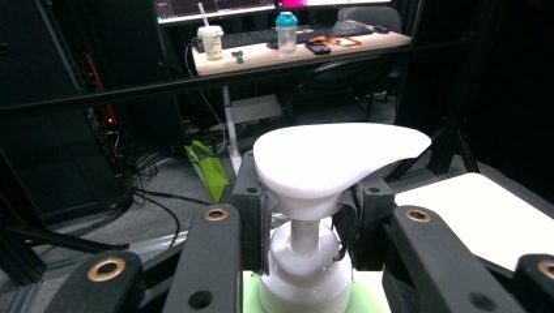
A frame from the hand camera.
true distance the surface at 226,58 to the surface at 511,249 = 1.12 metres
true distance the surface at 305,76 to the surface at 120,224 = 1.16 metres
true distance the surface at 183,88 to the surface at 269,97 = 0.82 metres
